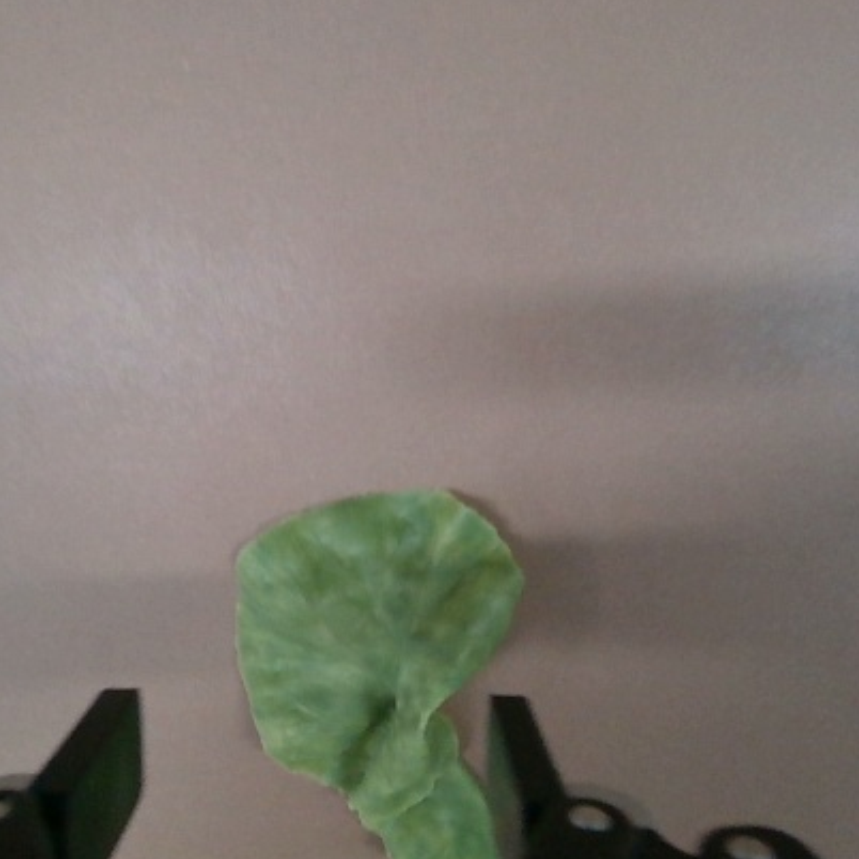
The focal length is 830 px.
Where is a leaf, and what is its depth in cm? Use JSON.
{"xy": [372, 654], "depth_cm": 26.3}
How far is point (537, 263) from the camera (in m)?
0.252
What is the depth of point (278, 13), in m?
0.248
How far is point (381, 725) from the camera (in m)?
0.270
